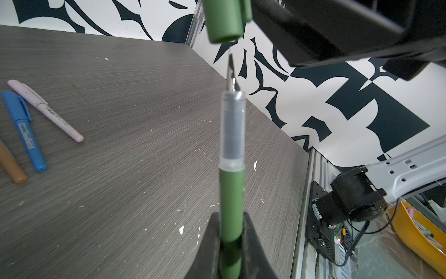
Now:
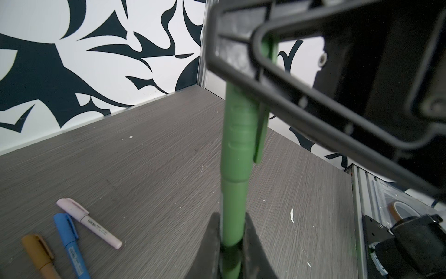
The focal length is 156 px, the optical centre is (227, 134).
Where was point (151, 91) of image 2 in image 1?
[135, 29]
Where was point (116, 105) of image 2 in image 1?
[93, 27]
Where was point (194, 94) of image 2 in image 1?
[181, 49]
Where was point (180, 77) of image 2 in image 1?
[168, 28]
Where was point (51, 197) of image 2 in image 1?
[1, 78]
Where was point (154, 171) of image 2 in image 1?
[128, 95]
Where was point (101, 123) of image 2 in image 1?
[73, 35]
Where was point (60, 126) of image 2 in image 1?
[20, 21]
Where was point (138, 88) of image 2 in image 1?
[122, 18]
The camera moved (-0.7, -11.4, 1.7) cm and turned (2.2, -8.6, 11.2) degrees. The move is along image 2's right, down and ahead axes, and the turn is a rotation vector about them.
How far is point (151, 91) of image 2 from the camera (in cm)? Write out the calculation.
In image 1: (135, 29)
Lens distortion: small, but non-square pixels can throw off triangulation
Depth by eye ~ 59.9 cm
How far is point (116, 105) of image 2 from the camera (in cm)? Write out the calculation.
In image 1: (93, 27)
Lens distortion: small, but non-square pixels can throw off triangulation
Depth by eye ~ 50.9 cm
